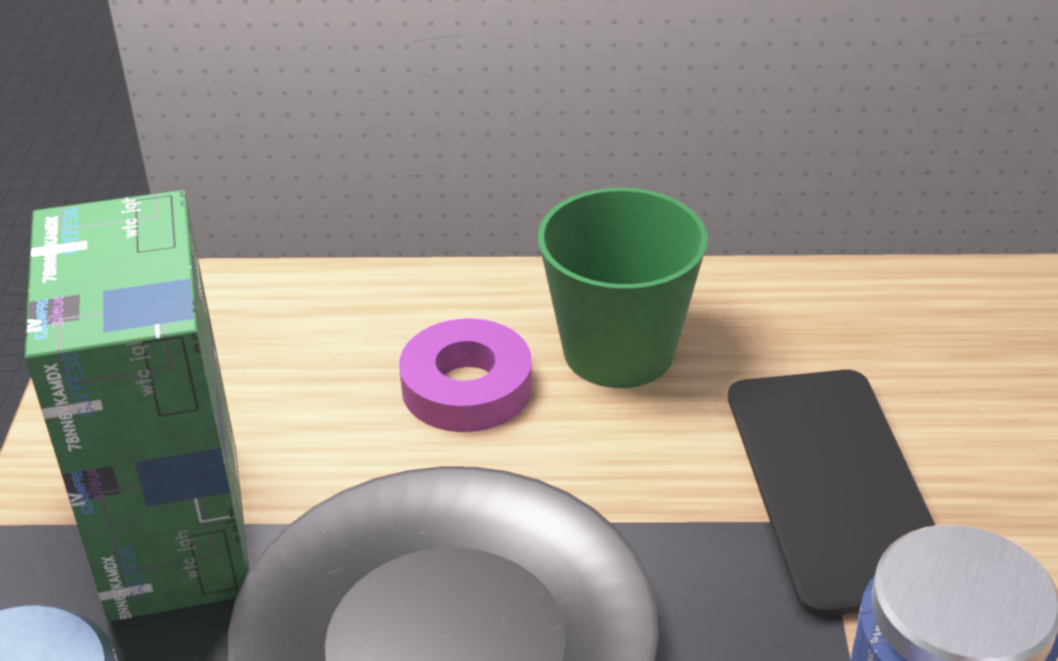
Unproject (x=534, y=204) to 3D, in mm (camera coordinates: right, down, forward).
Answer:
(4, -93, 1083)

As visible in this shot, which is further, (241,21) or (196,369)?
(241,21)

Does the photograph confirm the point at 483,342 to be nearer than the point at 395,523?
No

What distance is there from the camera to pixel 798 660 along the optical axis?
0.648 meters

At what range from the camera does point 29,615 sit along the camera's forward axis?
0.629 m

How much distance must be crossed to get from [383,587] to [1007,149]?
0.604m

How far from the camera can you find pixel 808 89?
1018 millimetres

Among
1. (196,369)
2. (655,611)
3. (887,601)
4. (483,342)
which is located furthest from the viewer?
(483,342)

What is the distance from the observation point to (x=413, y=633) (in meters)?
0.657

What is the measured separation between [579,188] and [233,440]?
0.416 metres

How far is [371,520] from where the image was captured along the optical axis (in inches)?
27.53

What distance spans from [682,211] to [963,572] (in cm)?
28.4

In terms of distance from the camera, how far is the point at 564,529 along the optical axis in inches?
27.22

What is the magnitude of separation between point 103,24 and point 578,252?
2.375 m

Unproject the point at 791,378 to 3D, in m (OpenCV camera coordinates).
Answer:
(0.139, 0.026, 0.778)

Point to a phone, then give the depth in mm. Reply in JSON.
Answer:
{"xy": [826, 480], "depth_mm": 720}

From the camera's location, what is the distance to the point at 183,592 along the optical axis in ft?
2.194

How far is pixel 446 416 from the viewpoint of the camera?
75.7 cm
